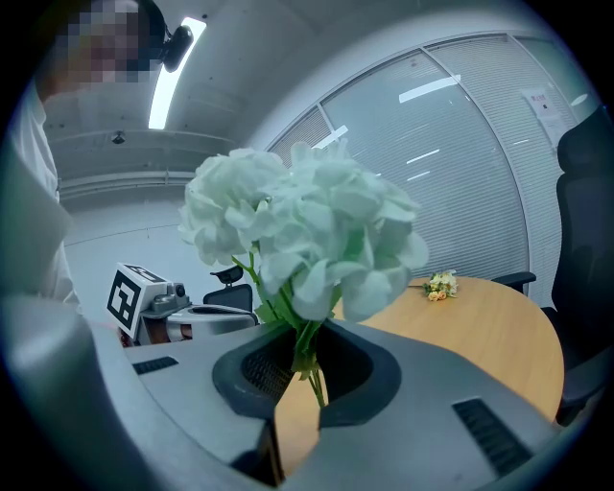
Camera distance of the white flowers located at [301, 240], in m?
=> Somewhere near 0.071 metres.
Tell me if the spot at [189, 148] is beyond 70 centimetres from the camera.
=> yep
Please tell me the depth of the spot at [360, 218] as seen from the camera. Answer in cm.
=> Maybe 6.9 centimetres.
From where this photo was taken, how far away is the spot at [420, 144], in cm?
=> Around 70.2 centimetres.
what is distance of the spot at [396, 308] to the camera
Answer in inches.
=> 22.1 inches, roughly.
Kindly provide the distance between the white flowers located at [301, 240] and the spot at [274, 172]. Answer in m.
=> Somewhere around 0.048 metres.
